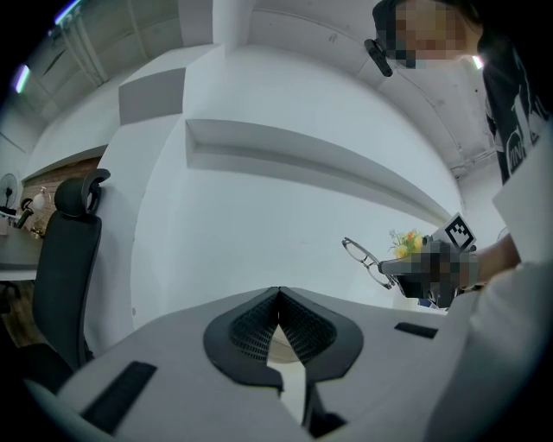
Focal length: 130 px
Of the spot at column 355, row 172 and the spot at column 251, row 173, the camera is farther from the spot at column 355, row 172.
As the crow flies, the spot at column 239, row 192 to the spot at column 359, row 242 is 0.67m.
Seen from the camera, the spot at column 359, row 242 lies at a depth of 0.63m.
The camera depth at the spot at column 293, row 129 is 0.49m.
